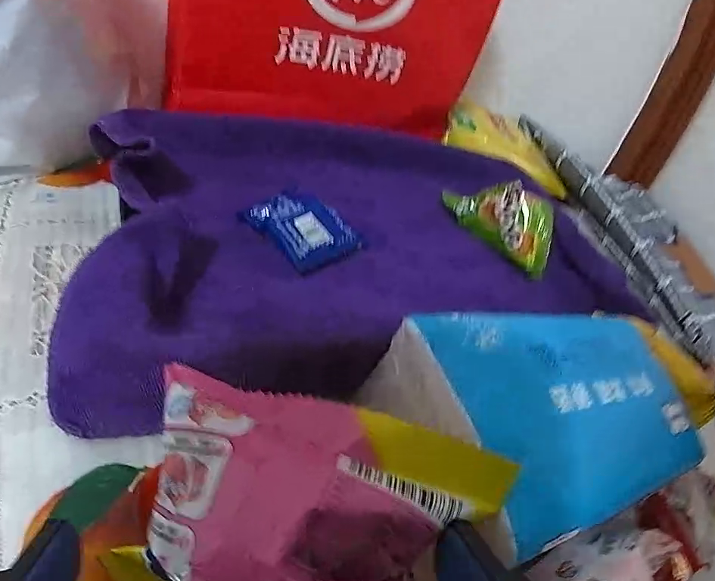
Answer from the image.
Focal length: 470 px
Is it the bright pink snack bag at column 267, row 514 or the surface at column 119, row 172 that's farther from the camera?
surface at column 119, row 172
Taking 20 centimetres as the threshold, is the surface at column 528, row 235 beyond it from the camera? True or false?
True
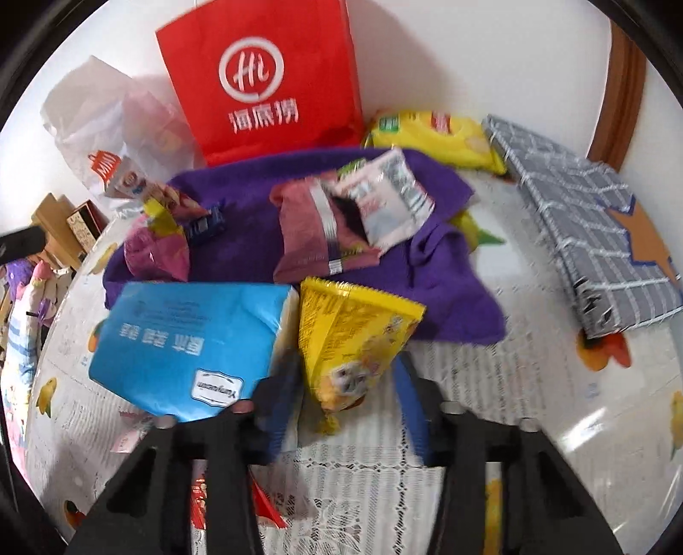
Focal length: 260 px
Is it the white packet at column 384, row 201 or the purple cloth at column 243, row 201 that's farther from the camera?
purple cloth
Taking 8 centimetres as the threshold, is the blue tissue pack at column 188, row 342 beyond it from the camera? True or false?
True
